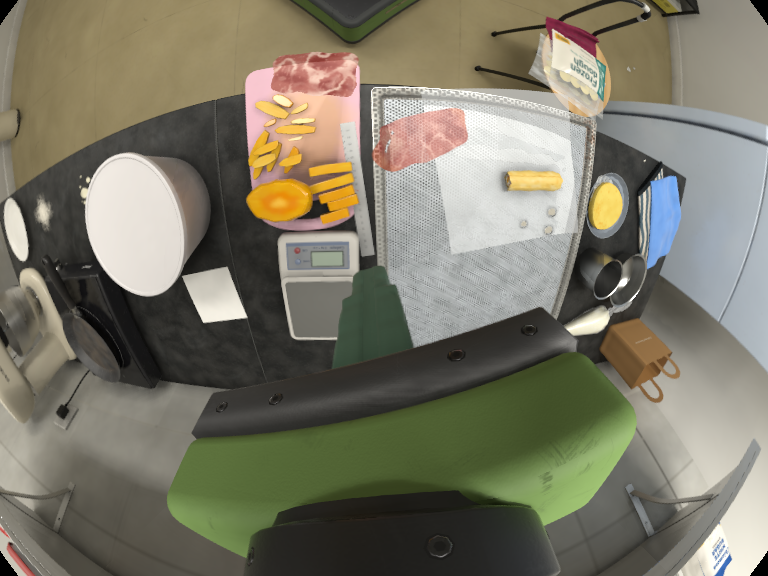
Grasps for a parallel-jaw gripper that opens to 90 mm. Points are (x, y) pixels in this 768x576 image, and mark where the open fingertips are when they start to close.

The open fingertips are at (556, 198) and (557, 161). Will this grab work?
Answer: No

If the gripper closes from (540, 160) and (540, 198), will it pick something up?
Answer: Yes

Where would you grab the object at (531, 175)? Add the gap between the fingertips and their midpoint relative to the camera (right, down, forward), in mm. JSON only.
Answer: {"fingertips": [[531, 194], [532, 163]], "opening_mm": 53, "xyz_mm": [245, -180, 396]}

